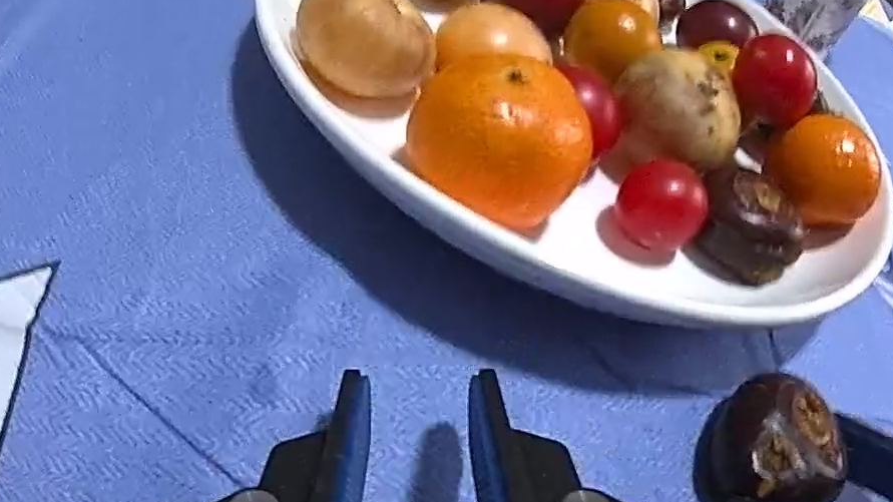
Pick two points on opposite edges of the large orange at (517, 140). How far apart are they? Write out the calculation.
Physical size ≈ 4.6 cm
Edge pixels: (422, 88), (582, 176)
Apparent size = √((582 − 422)² + (176 − 88)²) = 183 px
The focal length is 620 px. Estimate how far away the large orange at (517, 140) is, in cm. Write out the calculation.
Depth = focal length × physical size / apparent size = 620 × 4.6 / 183 = 15.6 cm
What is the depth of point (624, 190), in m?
0.170
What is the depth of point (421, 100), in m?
0.150
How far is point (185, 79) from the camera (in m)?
0.201
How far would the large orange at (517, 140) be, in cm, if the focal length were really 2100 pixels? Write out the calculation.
Depth = focal length × physical size / apparent size = 2100 × 4.6 / 183 = 52.8 cm
